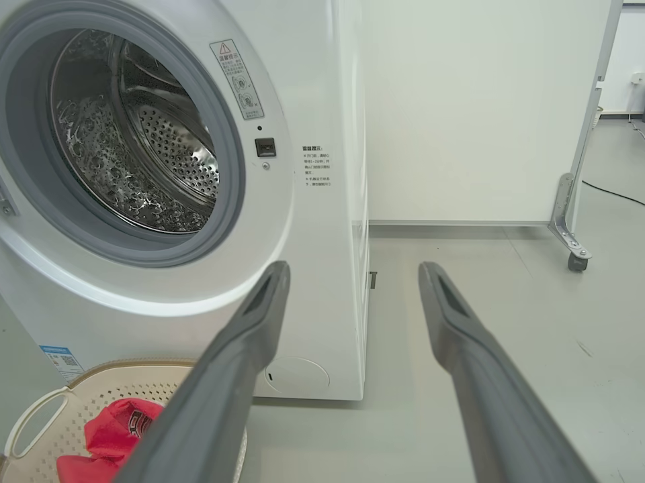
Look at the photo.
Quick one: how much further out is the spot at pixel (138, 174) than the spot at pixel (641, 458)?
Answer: 0.276 metres, approximately.
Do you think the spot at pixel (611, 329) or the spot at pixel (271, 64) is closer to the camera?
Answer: It looks like the spot at pixel (271, 64) is nearer.
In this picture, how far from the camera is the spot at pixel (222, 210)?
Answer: It's roughly 0.404 metres from the lens.
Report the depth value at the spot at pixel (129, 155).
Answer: 0.705 metres.
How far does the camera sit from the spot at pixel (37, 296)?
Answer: Looks like 0.510 metres.
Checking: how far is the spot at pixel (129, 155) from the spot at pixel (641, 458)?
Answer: The distance is about 1.036 metres.
